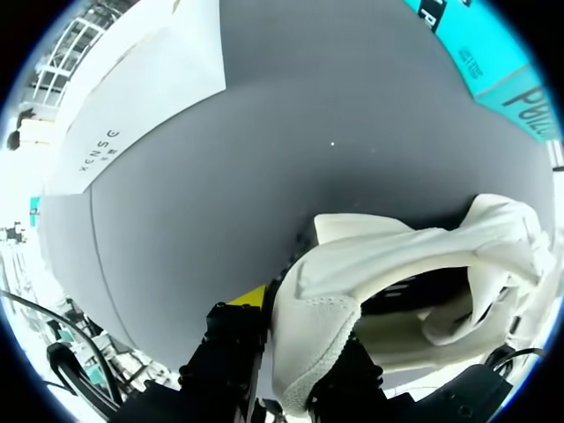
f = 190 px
Q1. distance from camera to the surface at <181, 160>?
A1. 158 millimeters.

Q2. Estimate the real-world distance between the surface at <241, 211> and the surface at <290, 143>.
A2. 68 millimeters.

Q3. What's the distance to the surface at <247, 192> from the camera position?
A3. 150 millimeters.

Q4. Checking: how far is the surface at <375, 155> from my camera right now?
A4. 132 millimeters.

